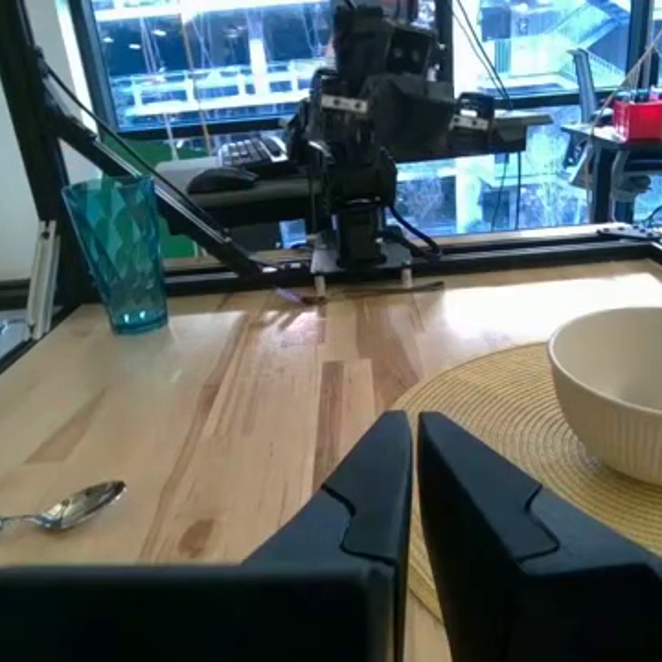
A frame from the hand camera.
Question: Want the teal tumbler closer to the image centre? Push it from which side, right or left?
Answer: left

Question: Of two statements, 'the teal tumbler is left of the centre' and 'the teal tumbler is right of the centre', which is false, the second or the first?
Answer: the second

